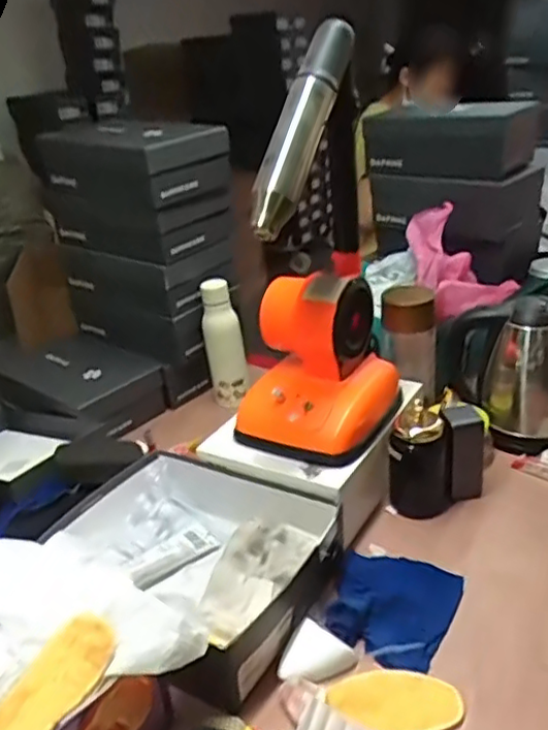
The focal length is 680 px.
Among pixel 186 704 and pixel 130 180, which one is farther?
pixel 130 180

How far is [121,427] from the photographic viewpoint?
1.179m

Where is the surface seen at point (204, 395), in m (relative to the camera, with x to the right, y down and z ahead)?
(-0.128, 0.057, 1.251)

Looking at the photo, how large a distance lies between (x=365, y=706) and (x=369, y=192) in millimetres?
994

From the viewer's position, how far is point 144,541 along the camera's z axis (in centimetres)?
89.9

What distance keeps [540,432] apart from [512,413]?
0.049 m

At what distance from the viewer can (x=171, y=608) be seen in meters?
0.627

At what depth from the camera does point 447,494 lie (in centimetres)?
94.6

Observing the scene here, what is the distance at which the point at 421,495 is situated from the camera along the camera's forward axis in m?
0.971

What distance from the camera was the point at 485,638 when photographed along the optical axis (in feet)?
2.440

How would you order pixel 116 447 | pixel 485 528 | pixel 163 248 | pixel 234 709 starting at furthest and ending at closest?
pixel 163 248 → pixel 116 447 → pixel 485 528 → pixel 234 709

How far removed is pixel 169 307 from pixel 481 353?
20.75 inches

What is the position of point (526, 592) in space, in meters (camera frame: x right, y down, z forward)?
(0.302, 0.271, 0.801)

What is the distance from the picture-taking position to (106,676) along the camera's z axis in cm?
57.7

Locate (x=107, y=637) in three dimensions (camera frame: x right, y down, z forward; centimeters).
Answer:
(-14.8, 24.3, 59.9)

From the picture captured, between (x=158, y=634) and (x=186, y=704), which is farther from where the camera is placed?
(x=186, y=704)

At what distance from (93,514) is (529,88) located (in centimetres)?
208.0

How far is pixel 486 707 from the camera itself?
0.676 m

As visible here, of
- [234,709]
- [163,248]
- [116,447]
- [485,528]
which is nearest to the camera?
[234,709]

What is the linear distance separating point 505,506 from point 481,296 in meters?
0.351

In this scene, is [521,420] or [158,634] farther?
[521,420]

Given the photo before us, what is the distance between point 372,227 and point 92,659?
1.100 m

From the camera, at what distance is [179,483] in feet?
3.225
